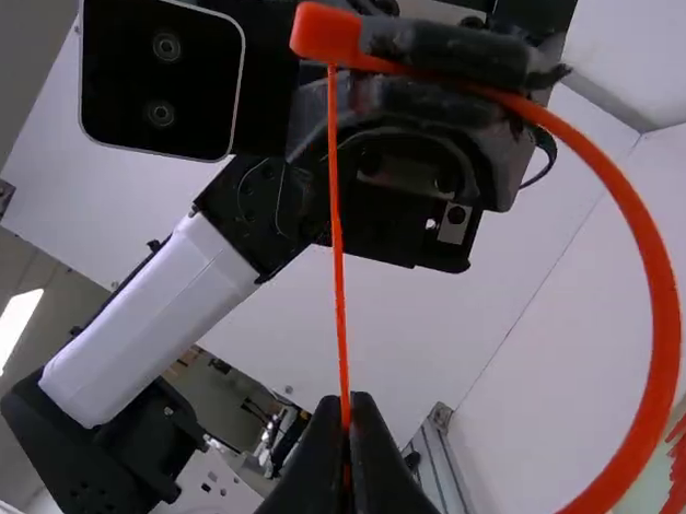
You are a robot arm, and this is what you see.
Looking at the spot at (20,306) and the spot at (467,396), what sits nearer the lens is the spot at (467,396).
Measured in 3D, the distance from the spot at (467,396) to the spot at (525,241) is 31.0 cm.
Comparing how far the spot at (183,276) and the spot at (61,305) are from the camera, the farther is the spot at (61,305).
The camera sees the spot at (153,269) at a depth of 25.4 cm.
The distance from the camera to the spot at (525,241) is 77.8 cm.
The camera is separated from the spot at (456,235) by 15.1 cm.
